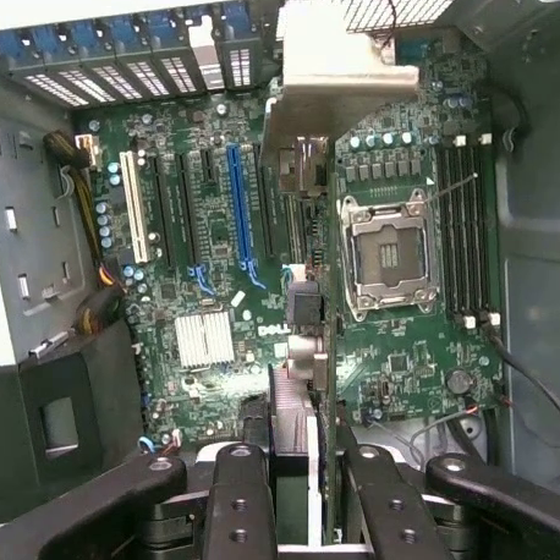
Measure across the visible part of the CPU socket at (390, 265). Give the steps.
Physical size ≈ 8.3 cm
Endpoints: (384, 204), (394, 305)
Apparent size = √((394 - 384)² + (305 - 204)²) = 101 px
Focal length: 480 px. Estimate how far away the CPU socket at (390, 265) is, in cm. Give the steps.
Distance = focal length × physical size / apparent size = 480 × 8.3 / 101 = 39.4 cm
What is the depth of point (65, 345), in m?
0.294
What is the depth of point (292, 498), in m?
0.114
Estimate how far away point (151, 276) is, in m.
0.390
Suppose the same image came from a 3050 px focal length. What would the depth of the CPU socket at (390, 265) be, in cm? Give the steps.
Distance = focal length × physical size / apparent size = 3050 × 8.3 / 101 = 250.6 cm
